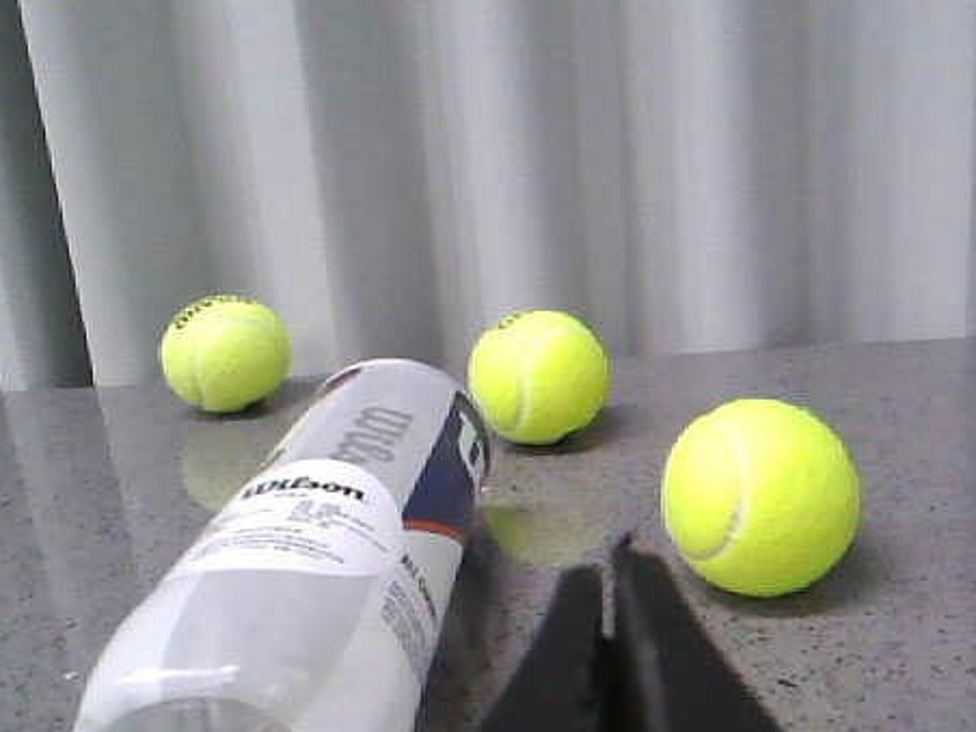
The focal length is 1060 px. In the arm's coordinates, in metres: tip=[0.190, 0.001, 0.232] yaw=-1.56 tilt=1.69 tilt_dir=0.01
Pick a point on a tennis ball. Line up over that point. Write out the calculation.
Tennis ball: at (763, 486)
Going straight down, the gripper lands: below the picture
Error right in the picture ≈ 0.042 m
Error up in the picture ≈ 0.216 m
Picture right, in the arm's axes = (cos(yaw), sin(yaw)) = (cos(-1.56), sin(-1.56)) = (0.011, -1.000)
Picture up, in the arm's axes = (-sin(yaw), cos(yaw)) = (1.000, 0.011)
Move = error right × picture right + error up × picture up = 0.042 × (0.011, -1.000) + 0.216 × (1.000, 0.011) = (0.216, -0.040) m
Target = tip + move = (0.190, 0.001) + (0.216, -0.040) = (0.406, -0.039) m
Distance to move = √(0.216² + (-0.040)²) = 0.220 m
Lined up before the move (within 0.02 m)? 0.220 ≥ 0.02, so no
